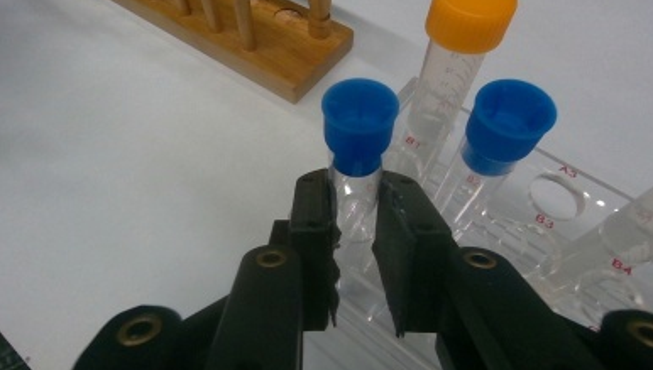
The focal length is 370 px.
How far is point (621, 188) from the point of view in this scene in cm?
21.0

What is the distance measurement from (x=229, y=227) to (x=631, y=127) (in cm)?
25.2

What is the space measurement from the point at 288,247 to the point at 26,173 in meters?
0.201

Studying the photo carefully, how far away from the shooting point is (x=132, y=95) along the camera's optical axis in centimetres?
22.9

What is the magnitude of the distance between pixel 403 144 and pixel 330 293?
0.069 metres

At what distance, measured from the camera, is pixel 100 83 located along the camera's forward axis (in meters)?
0.233

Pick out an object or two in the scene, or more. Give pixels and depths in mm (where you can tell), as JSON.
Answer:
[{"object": "blue-capped tube", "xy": [357, 161], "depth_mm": 70}, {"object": "clear plastic rack", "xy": [552, 225]}]

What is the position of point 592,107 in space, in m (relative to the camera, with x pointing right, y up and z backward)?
(0.173, 0.051, -0.241)

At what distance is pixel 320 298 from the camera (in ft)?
0.253

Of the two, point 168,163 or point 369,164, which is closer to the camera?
point 369,164

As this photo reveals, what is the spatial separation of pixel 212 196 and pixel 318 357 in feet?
0.317

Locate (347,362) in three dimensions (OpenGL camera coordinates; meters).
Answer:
(0.009, -0.076, -0.158)

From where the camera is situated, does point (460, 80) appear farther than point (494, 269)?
Yes

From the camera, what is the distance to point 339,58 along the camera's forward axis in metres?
0.248

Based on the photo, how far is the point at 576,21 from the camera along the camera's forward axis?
287 mm

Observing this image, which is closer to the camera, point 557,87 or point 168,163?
point 168,163

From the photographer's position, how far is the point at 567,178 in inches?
5.03

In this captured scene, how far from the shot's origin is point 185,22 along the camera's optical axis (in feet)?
0.803
